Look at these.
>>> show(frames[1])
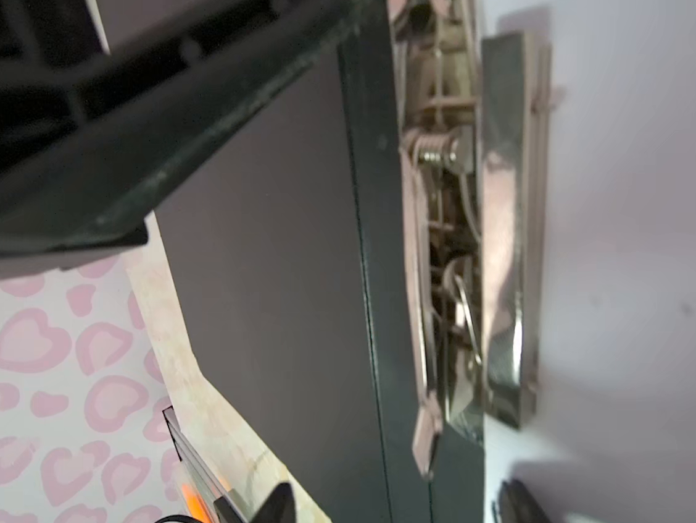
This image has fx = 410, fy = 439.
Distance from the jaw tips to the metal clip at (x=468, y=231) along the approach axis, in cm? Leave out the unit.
1.8
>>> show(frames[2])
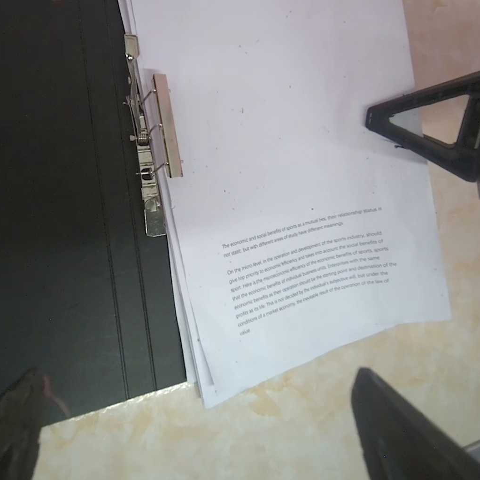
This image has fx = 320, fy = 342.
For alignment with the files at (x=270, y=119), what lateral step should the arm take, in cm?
6.5 to the right
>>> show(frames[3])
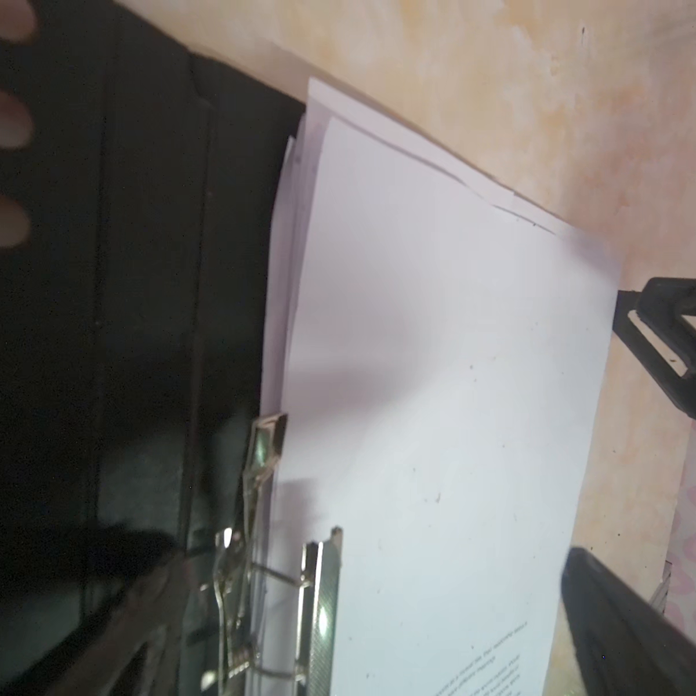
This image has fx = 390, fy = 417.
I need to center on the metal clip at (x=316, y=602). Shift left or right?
left
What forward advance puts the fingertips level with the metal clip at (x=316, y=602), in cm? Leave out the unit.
1.1
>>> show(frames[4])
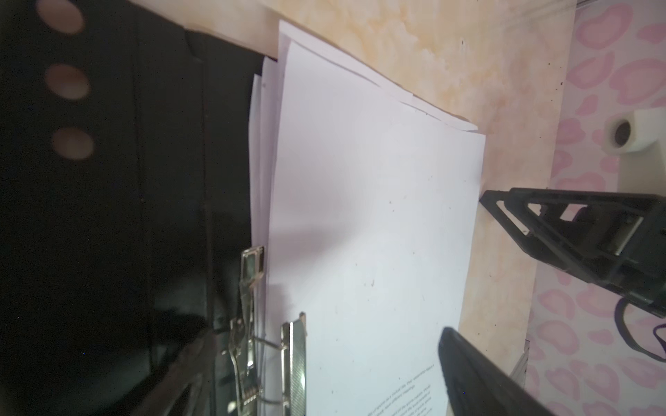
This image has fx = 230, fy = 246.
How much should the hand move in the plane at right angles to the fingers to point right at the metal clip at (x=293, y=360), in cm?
1.5 to the left, 2.6 down
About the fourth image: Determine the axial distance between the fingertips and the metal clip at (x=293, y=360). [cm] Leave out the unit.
1.0
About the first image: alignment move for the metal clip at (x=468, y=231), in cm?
1.6 to the right, 5.6 up
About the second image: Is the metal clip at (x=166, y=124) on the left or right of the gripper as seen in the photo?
left
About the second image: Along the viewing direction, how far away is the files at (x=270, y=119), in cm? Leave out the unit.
26.8
